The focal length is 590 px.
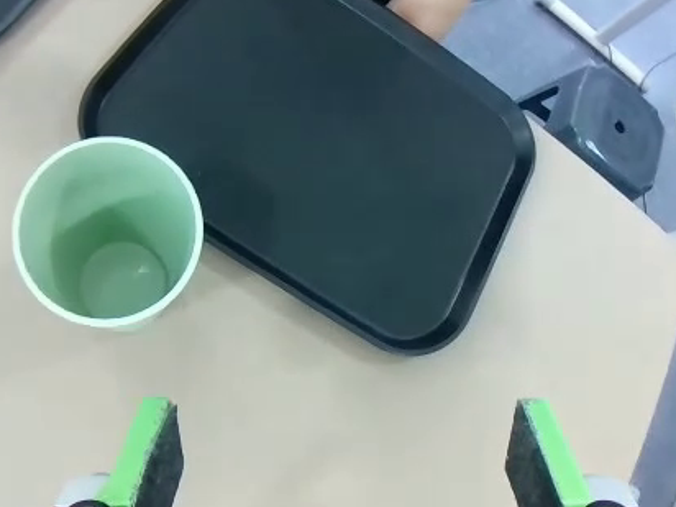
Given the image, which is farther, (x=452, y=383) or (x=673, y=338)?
(x=673, y=338)

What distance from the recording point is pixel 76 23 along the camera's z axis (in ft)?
1.41

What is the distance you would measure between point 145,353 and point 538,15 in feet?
6.26

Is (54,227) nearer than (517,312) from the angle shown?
Yes

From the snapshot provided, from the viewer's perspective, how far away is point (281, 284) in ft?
1.38

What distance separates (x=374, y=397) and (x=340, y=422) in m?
0.03

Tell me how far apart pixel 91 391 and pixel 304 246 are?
0.618ft

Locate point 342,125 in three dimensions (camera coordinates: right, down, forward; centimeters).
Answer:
(0.3, -10.4, 47.7)

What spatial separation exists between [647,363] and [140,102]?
0.52 metres

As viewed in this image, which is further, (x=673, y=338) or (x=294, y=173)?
(x=673, y=338)

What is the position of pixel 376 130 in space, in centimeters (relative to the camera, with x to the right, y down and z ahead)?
(3.2, -10.2, 48.6)

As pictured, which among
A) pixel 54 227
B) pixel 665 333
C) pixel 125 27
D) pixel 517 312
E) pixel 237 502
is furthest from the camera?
pixel 665 333

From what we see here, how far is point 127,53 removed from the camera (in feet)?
1.40

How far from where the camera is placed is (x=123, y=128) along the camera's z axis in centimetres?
42.2

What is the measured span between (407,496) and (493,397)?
0.356 ft

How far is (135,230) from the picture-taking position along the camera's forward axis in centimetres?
38.2

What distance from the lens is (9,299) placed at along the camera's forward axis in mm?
375

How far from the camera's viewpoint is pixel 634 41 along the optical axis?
1963mm

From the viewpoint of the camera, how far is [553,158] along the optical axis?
545 millimetres

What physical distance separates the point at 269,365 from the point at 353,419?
0.07m

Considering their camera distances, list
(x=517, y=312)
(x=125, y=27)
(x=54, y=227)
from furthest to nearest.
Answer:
(x=517, y=312) → (x=125, y=27) → (x=54, y=227)

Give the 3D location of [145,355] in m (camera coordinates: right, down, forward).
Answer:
(-0.135, 0.071, 0.398)

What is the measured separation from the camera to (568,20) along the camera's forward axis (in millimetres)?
1859
